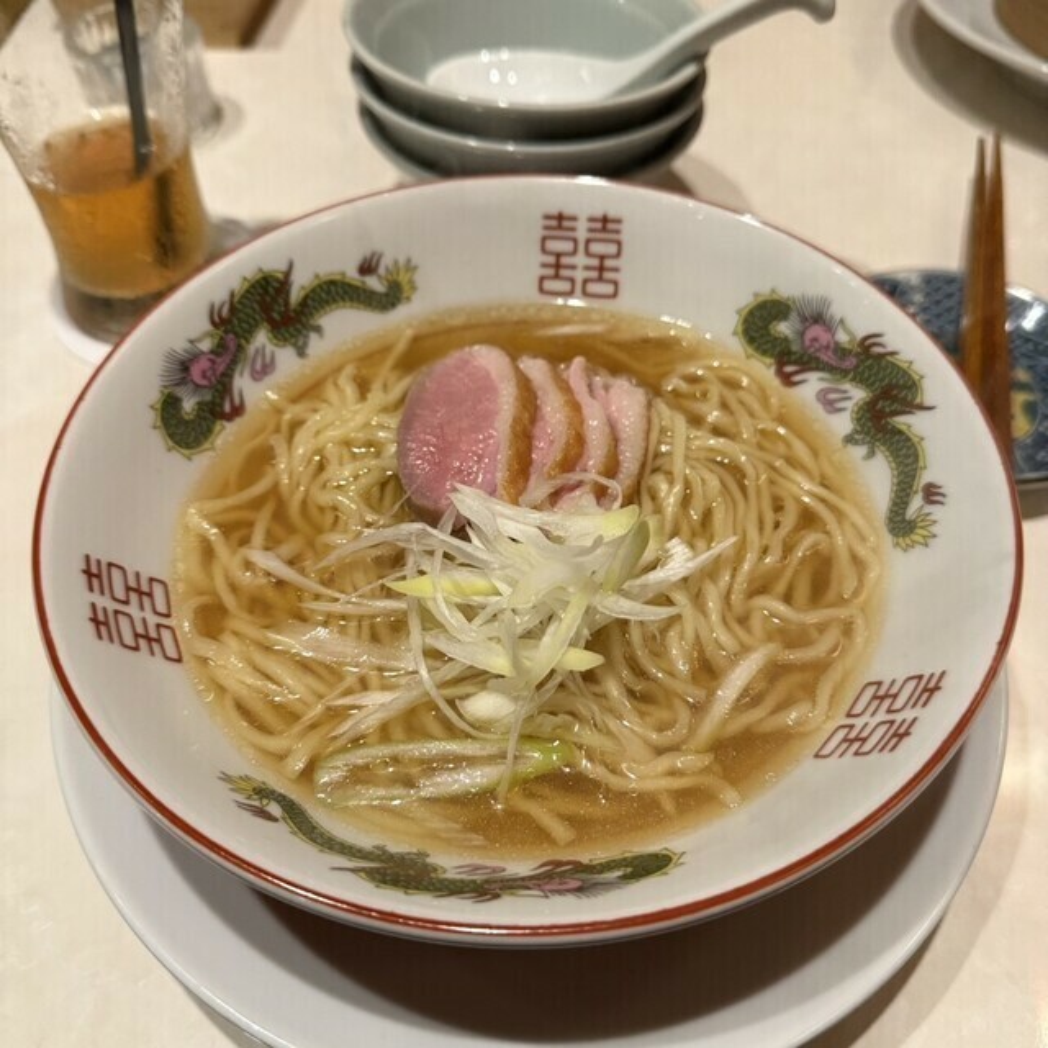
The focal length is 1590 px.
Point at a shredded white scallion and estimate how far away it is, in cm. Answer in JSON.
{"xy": [493, 606], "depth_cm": 37.3}
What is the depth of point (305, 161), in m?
0.561
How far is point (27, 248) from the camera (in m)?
0.522
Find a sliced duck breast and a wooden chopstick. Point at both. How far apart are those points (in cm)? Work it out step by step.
Sliced duck breast: pixel (465, 429), depth ~ 42.3 cm
Wooden chopstick: pixel (988, 298), depth ~ 45.2 cm
Gap in the image plane ~ 15.2 cm
Depth gap = 45.2 - 42.3 = 2.9 cm
Total distance = sqrt(gap in the image plane**2 + depth gap**2) = sqrt(15.2**2 + 2.9**2) = 15.5 cm
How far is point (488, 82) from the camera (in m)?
0.546
